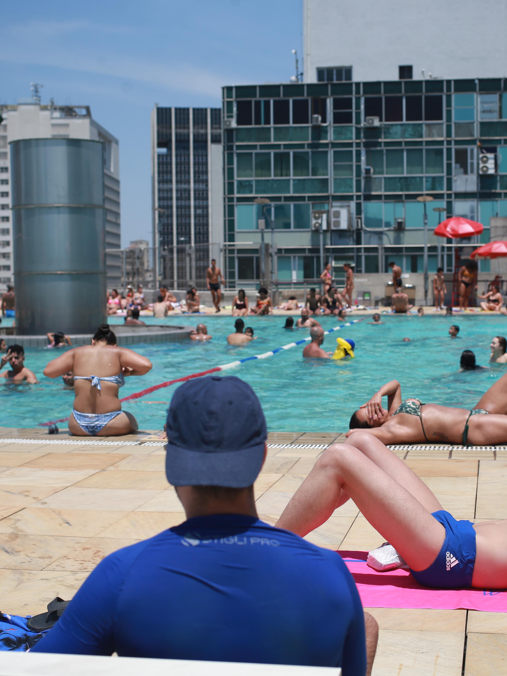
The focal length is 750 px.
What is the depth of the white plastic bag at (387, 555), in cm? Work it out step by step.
Endpoints: (367, 563), (407, 563)
Physical span ≈ 19.1 cm
Span in pixels = 407 - 367 = 40 px
Depth = focal length · physical span / span in pixels = 750 · 19.1 / 40 = 358.1 cm
